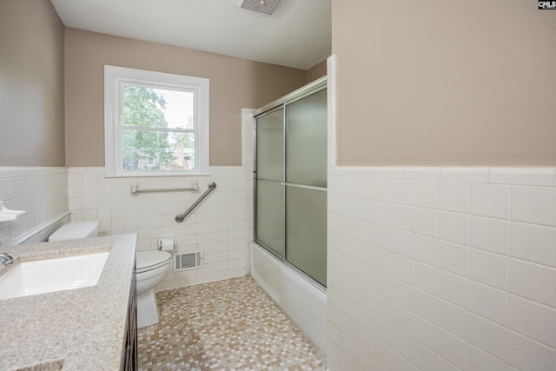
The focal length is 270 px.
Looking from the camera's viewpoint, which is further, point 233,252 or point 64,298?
point 233,252

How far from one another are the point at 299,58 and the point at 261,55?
412 mm

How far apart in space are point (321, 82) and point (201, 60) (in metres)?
1.54

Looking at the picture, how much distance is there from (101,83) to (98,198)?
0.99 m

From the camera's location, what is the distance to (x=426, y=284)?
3.38ft

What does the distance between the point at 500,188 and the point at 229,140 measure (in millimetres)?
2400

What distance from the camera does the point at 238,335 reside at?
1923 mm

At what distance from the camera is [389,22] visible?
1.17 meters

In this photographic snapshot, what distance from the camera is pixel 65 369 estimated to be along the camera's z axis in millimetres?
474

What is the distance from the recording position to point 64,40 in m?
2.24

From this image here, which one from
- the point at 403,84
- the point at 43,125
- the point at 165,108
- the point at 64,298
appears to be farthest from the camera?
the point at 165,108

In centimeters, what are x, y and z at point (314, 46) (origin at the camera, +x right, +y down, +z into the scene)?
(35, -133, 263)

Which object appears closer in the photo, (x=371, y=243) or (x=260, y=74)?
(x=371, y=243)

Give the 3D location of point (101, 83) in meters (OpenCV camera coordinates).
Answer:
(-1.52, -0.87, 2.36)

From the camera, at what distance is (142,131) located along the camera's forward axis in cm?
254

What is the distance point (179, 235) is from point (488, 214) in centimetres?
247

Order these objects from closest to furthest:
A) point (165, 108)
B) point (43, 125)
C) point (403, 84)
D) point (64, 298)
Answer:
point (64, 298) < point (403, 84) < point (43, 125) < point (165, 108)

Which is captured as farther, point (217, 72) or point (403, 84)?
point (217, 72)

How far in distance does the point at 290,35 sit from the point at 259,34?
0.90 ft

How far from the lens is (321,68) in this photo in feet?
9.90

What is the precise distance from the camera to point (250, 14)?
2.08 metres

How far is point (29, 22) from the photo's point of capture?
157 centimetres

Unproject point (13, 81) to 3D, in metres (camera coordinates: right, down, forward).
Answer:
(-1.33, -0.52, 1.38)
